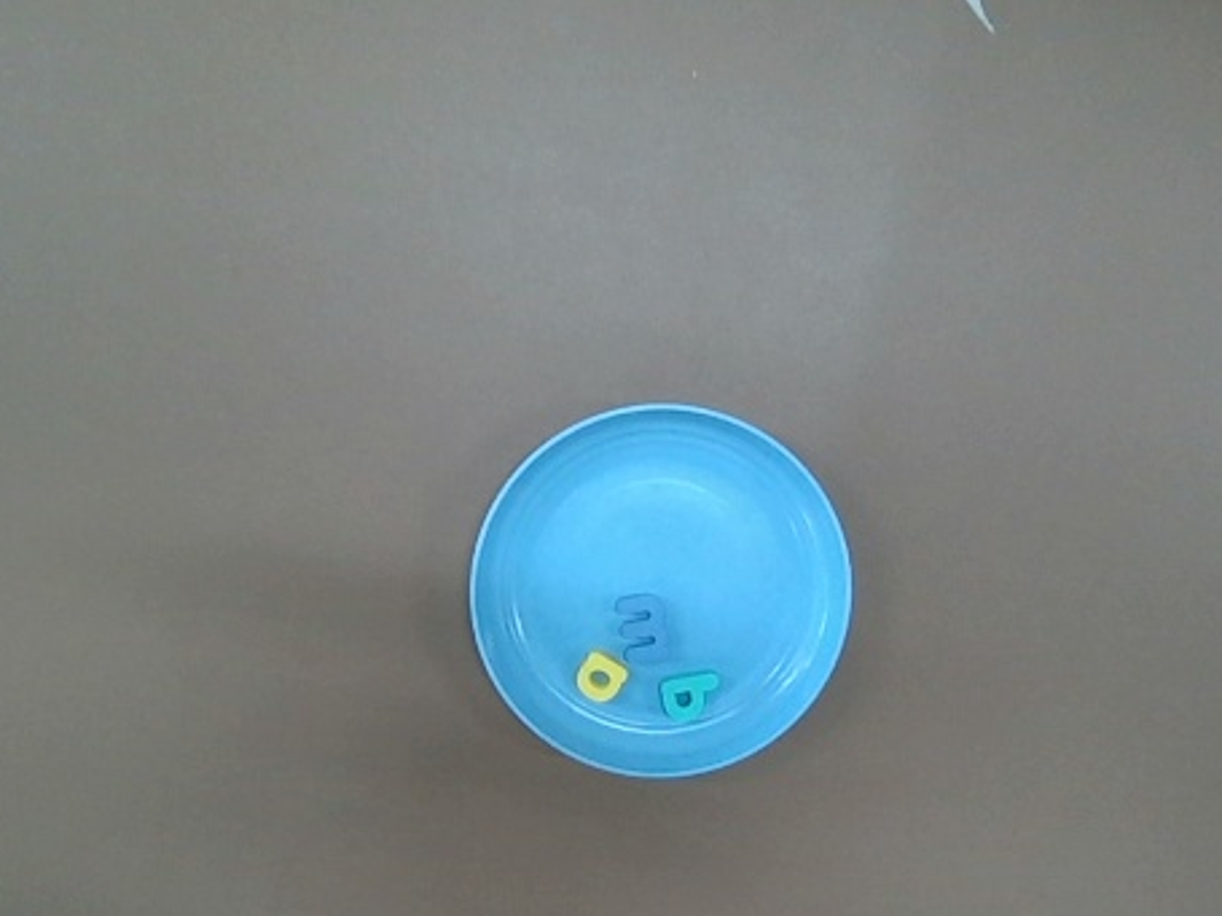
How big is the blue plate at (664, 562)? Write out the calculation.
Actual size: about 19.7 cm
Opposite edges: (471, 590), (850, 590)
Apparent size = 850 - 471 = 379 px
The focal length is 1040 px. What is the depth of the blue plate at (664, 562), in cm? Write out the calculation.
Depth = focal length * actual size / apparent size = 1040 * 19.7 / 379 = 54.1 cm
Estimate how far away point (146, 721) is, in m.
0.578
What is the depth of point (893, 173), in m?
0.524
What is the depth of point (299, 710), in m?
0.576
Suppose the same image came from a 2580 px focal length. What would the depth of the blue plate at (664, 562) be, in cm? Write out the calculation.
Depth = focal length * actual size / apparent size = 2580 * 19.7 / 379 = 134.1 cm
